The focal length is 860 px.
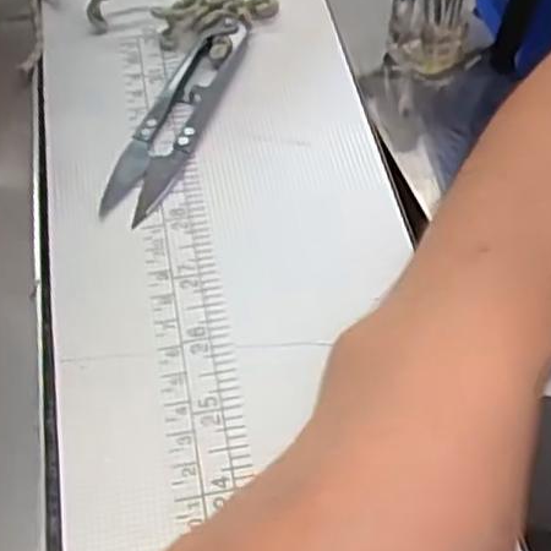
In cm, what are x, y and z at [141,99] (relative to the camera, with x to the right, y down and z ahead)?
(-5.1, -6.7, 33.2)

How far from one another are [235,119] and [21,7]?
4.43 inches

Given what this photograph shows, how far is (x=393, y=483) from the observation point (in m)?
0.162

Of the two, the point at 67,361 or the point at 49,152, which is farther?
the point at 49,152

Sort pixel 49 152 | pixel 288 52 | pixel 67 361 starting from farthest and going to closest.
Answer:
pixel 288 52, pixel 49 152, pixel 67 361

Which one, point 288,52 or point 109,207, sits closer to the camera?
point 109,207

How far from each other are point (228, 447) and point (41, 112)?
0.159 m

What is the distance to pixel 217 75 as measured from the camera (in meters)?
0.335

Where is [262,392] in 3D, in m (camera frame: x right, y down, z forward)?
(-0.004, 0.035, 0.255)

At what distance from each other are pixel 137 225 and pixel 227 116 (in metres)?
0.058

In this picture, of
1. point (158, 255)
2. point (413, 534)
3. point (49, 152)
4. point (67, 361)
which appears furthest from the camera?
point (49, 152)

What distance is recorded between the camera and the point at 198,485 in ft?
0.777

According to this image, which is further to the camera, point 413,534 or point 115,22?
point 115,22

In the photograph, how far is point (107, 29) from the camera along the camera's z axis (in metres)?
0.360

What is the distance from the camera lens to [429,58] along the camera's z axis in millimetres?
731

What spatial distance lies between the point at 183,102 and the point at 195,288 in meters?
0.086

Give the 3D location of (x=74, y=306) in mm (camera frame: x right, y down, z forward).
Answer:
(-64, 10, 276)

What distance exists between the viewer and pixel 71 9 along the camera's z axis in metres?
0.367

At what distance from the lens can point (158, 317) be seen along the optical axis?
27.2cm

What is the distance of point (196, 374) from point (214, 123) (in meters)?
0.105

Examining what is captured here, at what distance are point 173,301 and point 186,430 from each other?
0.153 feet

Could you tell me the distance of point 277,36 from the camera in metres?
0.356

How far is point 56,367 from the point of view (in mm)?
261
